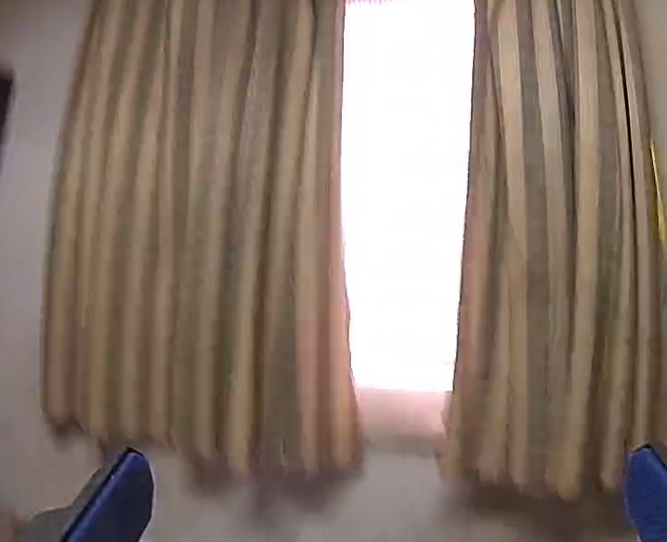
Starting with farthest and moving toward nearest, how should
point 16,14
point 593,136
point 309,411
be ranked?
point 16,14 → point 309,411 → point 593,136

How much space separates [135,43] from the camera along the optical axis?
141.4 cm

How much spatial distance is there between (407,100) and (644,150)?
53.2cm

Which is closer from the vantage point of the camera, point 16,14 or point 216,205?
point 216,205

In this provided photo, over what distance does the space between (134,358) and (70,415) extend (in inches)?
11.01

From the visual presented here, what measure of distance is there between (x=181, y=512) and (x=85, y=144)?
1.013 m

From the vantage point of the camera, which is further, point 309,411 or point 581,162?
point 309,411

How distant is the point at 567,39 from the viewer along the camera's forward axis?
1.064m

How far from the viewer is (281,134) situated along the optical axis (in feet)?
4.097

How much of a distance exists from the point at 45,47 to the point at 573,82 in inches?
61.87

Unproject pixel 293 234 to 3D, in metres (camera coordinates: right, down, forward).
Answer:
(-0.087, -0.078, 1.230)

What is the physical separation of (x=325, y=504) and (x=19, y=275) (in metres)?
1.117

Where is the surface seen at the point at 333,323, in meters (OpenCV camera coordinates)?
(0.001, 0.110, 1.218)

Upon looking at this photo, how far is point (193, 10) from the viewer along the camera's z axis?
4.550 ft

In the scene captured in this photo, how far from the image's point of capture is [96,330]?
1333 millimetres

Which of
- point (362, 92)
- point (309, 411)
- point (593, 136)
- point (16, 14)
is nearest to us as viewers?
point (593, 136)

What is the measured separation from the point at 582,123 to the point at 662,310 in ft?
1.321

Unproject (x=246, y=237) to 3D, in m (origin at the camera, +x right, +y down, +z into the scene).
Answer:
(-0.185, -0.071, 1.205)

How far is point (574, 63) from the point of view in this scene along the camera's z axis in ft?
3.398

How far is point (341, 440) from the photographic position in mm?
1207

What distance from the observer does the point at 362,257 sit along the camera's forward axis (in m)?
1.266

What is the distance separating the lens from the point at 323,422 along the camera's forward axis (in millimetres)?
1198

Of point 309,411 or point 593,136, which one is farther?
point 309,411
